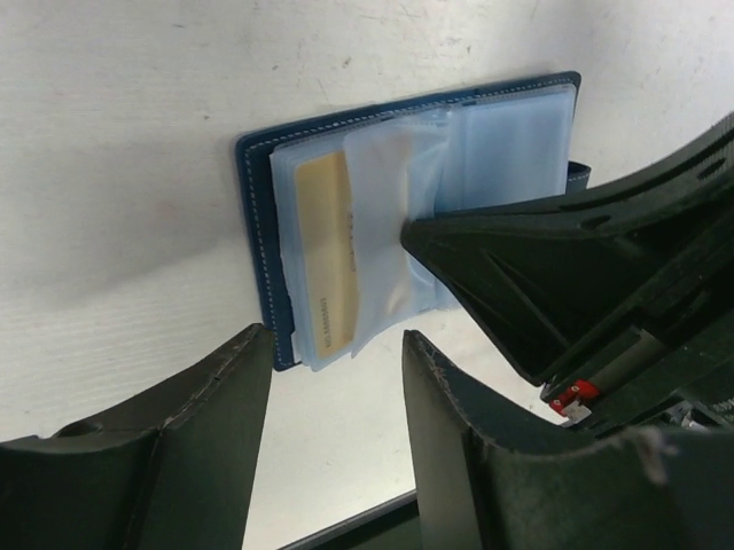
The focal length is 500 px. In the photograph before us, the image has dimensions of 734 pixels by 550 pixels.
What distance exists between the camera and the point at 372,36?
0.173m

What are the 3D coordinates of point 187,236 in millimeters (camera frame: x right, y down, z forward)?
(-62, -13, 170)

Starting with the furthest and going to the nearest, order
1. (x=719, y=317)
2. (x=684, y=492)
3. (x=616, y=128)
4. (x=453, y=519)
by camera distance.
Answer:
(x=616, y=128), (x=719, y=317), (x=453, y=519), (x=684, y=492)

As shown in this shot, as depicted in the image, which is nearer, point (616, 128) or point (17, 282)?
point (17, 282)

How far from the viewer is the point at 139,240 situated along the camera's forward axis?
0.162 metres

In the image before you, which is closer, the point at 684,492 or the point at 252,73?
the point at 684,492

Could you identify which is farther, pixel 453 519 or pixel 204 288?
pixel 204 288

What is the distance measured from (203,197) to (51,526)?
13.3 cm

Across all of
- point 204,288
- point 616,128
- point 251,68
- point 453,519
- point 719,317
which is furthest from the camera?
point 616,128

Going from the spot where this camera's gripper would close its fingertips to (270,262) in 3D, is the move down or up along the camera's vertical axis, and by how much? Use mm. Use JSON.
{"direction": "up", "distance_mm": 23}

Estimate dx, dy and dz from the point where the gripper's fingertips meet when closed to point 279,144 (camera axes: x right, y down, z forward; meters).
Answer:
(-0.020, -0.063, 0.021)

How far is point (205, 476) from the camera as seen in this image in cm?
8.5

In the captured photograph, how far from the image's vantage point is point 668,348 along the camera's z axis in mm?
148

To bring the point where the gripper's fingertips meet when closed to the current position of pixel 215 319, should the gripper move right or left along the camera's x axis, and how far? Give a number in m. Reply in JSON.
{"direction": "left", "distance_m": 0.050}

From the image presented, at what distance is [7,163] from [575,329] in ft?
0.612

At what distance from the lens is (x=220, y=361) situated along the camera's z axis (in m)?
0.109

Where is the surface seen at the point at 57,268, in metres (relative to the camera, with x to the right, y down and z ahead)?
(-0.098, -0.002, 0.153)

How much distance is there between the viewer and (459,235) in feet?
0.637

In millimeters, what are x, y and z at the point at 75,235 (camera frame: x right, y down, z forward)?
(-91, -12, 151)

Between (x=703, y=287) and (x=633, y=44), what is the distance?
15.7 cm

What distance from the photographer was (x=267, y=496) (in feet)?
0.845

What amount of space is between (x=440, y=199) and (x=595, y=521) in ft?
0.595

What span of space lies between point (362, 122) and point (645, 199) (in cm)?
9.7

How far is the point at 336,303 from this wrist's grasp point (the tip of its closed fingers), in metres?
0.054

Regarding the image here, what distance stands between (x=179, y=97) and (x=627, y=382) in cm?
16.5

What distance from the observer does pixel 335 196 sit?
0.182 m

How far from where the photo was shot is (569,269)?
0.567ft
